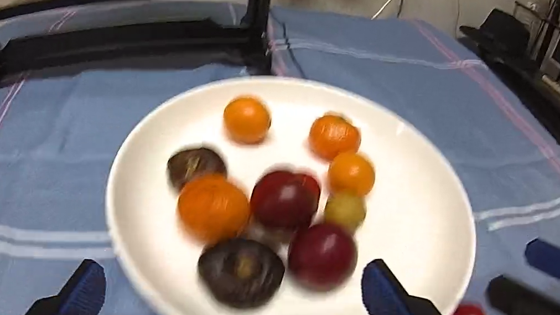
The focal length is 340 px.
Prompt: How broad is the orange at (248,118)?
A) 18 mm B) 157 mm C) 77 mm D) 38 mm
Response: D) 38 mm

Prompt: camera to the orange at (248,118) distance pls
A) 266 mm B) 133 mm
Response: A) 266 mm

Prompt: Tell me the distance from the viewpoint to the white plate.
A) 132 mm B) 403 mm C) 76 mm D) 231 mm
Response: D) 231 mm

